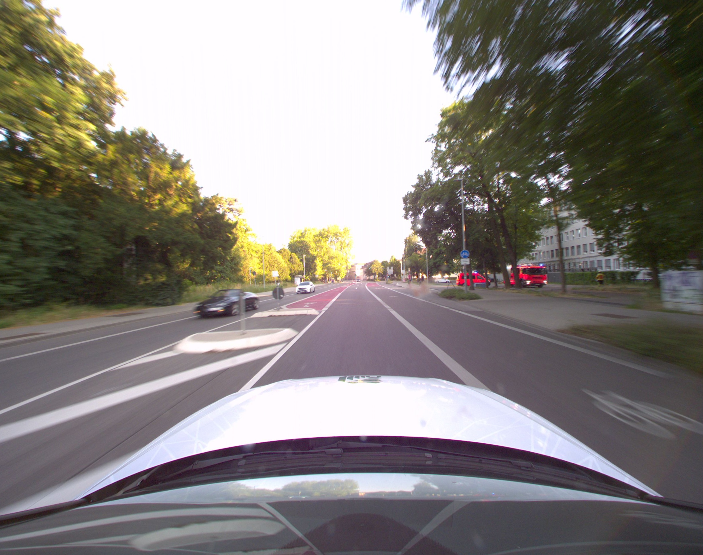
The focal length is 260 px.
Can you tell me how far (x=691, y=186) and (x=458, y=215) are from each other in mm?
20478

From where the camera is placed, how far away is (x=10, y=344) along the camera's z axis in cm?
793

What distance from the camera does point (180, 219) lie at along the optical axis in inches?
596

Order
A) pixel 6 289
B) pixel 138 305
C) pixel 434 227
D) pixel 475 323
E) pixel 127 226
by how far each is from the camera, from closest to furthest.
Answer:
pixel 475 323, pixel 6 289, pixel 127 226, pixel 138 305, pixel 434 227

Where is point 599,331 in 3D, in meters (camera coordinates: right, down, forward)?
(5.67, 1.28, 6.15)

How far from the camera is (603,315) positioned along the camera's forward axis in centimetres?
930

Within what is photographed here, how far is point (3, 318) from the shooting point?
405 inches

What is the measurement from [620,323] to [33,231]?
802 inches

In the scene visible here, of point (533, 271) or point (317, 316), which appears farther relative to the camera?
point (533, 271)

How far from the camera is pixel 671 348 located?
4.38m

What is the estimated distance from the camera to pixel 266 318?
429 inches

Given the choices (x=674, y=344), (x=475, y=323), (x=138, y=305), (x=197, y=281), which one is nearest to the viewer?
(x=674, y=344)

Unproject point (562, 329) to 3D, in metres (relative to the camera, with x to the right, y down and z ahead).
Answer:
(5.76, 1.49, 7.37)

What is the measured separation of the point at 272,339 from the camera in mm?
6392

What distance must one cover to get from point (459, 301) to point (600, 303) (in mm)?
6932

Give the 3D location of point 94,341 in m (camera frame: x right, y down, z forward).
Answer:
(-8.02, 1.98, 8.06)

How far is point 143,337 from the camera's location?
8312mm

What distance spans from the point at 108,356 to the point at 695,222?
17.9 metres

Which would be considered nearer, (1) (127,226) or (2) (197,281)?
(1) (127,226)

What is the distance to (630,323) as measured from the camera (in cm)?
581

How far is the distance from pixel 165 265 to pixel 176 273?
0.85 m

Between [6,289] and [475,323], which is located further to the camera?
[6,289]

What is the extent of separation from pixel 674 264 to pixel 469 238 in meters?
16.1
